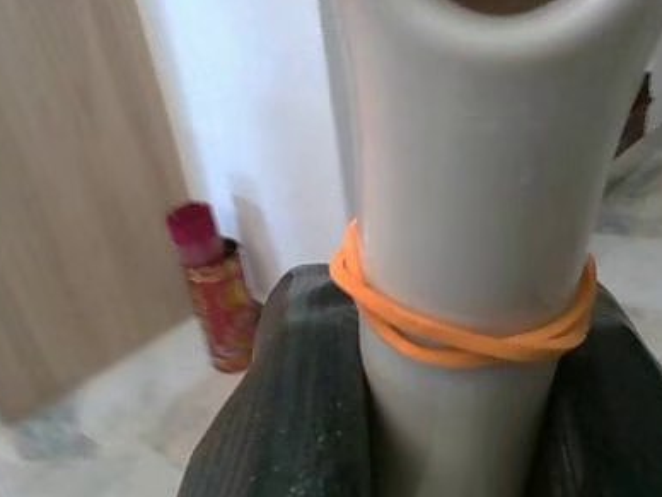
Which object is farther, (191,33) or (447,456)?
(191,33)

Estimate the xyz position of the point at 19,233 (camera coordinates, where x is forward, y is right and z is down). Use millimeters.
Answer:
(1129, -486, -24)

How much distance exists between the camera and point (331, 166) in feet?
3.142

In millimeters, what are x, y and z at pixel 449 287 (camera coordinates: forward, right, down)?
(58, 10, 3)

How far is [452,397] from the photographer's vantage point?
0.209ft

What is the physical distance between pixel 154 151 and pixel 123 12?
0.769 feet

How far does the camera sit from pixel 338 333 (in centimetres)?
7.1

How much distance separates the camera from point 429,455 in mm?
70

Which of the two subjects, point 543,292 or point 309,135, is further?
point 309,135

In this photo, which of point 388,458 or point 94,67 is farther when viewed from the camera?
point 94,67

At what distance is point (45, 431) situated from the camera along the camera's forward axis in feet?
3.937

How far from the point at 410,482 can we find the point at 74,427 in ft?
4.056

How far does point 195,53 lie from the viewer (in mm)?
1081

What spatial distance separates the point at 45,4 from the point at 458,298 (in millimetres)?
1137

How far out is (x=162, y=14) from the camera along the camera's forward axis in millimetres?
1096

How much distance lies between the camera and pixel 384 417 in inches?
2.72
